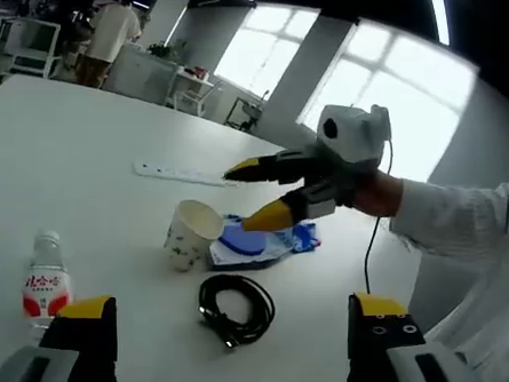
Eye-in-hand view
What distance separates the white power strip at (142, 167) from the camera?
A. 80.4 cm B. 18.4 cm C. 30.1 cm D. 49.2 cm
D.
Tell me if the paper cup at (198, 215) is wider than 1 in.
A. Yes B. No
A.
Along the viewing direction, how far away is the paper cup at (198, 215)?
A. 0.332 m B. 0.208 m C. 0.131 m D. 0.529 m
A.
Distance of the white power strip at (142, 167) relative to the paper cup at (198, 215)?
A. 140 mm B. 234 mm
B.
